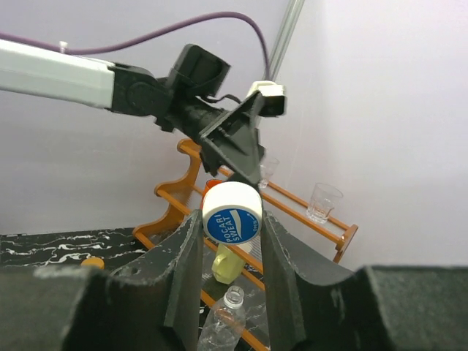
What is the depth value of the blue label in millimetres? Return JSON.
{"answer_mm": 131}
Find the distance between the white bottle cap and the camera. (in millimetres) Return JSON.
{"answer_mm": 127}
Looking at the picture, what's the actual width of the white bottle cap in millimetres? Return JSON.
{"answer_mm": 26}
